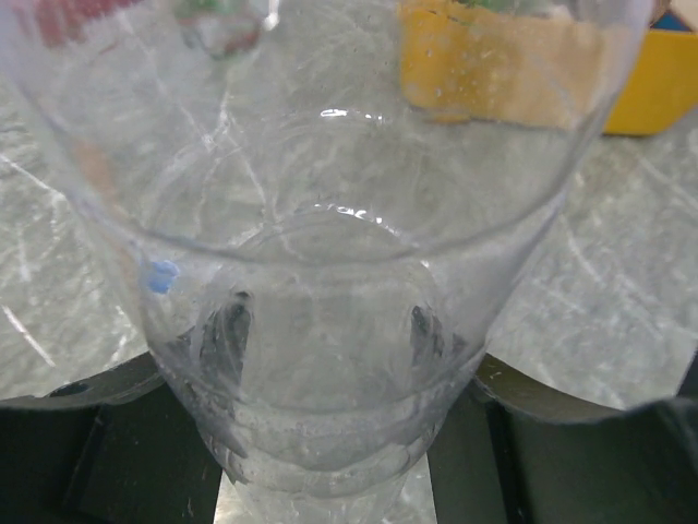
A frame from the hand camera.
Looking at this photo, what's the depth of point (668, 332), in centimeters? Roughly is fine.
32 centimeters
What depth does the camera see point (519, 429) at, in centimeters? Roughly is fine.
6 centimeters
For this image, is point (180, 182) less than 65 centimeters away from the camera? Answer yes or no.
yes
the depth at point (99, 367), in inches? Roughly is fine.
11 inches
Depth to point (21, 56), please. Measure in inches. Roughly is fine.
16 inches
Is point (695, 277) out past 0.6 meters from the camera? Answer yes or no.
no
